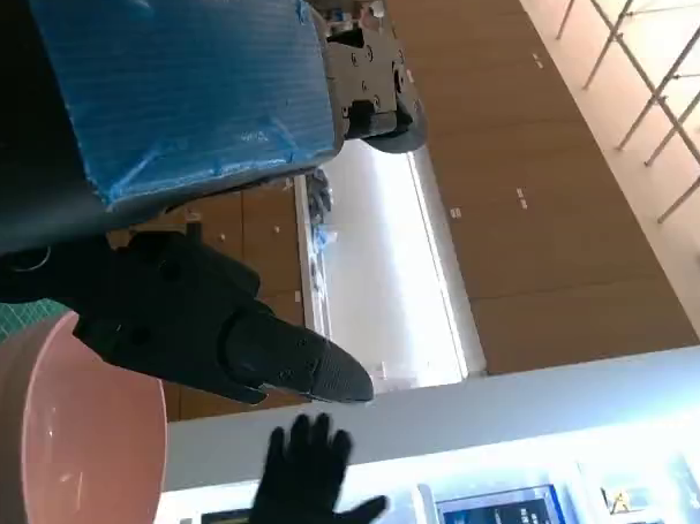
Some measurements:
> Under 0.91 m from the camera, the spot at pixel (256,205)? Reply YES or NO.
NO
> Under 0.9 m from the camera, the spot at pixel (481,175)? Reply YES or NO.
NO
> Under 4 m from the camera, the spot at pixel (343,229)? Reply YES or NO.
YES
> Under 1 m from the camera, the spot at pixel (420,346)? Reply YES or NO.
NO
> Under 2 m from the camera, the spot at pixel (416,35)? Reply YES or NO.
NO
